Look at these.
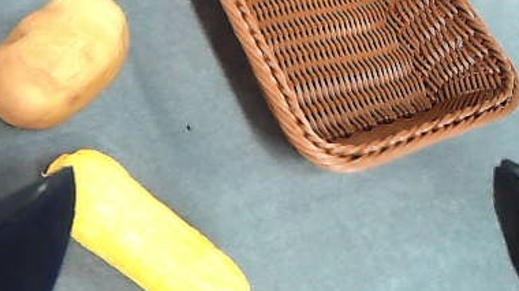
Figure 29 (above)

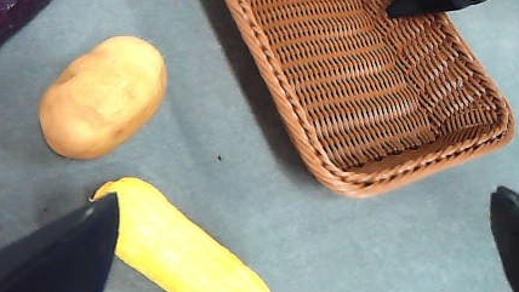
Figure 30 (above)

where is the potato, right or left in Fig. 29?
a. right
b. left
b.
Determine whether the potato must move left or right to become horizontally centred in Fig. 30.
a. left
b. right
b.
